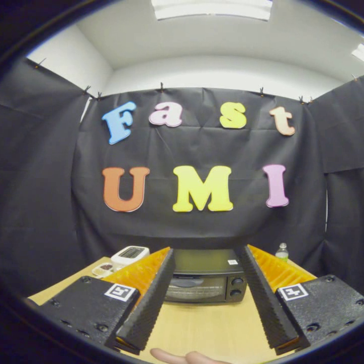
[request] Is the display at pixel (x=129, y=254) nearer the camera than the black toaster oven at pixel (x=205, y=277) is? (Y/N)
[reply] N
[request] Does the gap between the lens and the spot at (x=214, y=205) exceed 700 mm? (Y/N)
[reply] Y
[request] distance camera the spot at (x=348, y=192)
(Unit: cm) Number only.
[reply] 63.9
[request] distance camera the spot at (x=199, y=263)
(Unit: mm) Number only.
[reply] 492
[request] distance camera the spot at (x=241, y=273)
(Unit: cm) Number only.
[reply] 39.1
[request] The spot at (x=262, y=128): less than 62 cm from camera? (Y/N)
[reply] N
